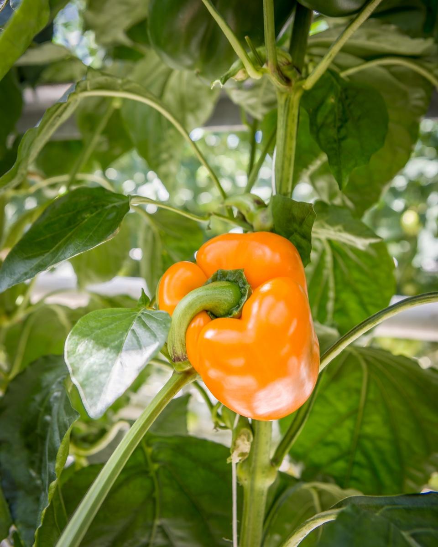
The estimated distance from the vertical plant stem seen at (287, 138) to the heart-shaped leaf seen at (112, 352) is 18 cm.
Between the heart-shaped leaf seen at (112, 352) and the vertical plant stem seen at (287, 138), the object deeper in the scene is the vertical plant stem.
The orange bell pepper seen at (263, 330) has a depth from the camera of 38 cm.
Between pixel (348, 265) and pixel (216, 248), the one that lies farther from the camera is pixel (348, 265).
